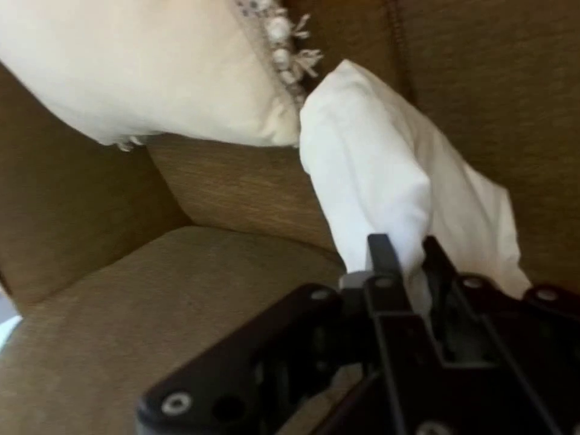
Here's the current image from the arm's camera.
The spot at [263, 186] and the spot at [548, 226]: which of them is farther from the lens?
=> Of the spot at [263, 186] and the spot at [548, 226], the camera is farther from the spot at [263, 186].
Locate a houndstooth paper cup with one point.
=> I can't see the houndstooth paper cup here.
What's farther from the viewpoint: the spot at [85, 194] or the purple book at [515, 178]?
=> I can't spot any purple book.
